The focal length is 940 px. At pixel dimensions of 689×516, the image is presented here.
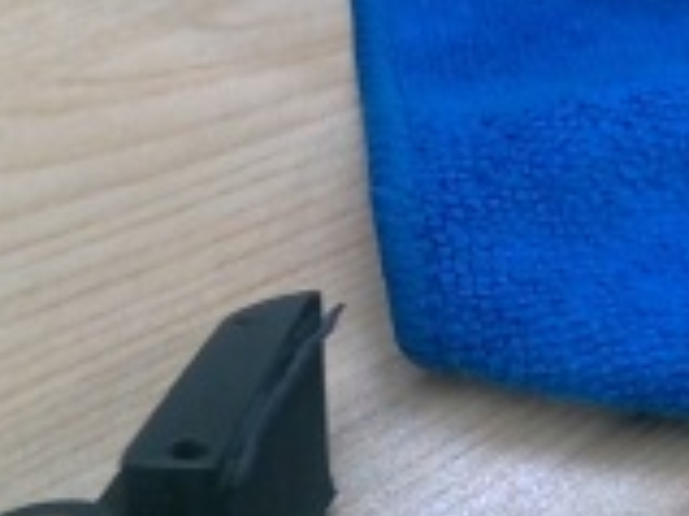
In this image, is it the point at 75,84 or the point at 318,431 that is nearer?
the point at 318,431

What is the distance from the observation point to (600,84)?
0.434 feet

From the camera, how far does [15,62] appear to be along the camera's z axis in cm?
14.8

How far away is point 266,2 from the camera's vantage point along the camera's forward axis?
15.6cm

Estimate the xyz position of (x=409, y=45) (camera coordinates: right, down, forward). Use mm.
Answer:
(10, -32, 145)

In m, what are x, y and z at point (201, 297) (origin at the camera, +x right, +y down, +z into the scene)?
(-0.018, 0.005, 0.125)

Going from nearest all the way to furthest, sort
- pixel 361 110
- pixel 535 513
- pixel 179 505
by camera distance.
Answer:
pixel 179 505 < pixel 535 513 < pixel 361 110

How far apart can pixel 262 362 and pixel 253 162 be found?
0.061 meters

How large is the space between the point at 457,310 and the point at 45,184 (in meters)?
0.061

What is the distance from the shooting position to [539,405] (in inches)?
4.53

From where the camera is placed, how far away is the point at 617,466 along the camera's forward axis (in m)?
0.110

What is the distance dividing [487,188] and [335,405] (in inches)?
1.34

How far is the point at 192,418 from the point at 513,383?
0.050 metres

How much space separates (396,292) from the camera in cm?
11.6

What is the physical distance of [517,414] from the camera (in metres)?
0.115

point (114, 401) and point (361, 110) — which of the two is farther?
point (361, 110)

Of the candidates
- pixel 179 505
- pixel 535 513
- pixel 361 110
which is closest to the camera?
pixel 179 505

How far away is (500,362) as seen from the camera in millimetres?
111

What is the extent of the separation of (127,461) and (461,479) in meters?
0.052

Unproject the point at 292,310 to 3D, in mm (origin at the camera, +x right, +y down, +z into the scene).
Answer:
(-5, 5, 91)

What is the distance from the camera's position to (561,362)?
111mm

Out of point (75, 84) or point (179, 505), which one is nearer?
point (179, 505)

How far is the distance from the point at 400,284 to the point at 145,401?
1.34 inches
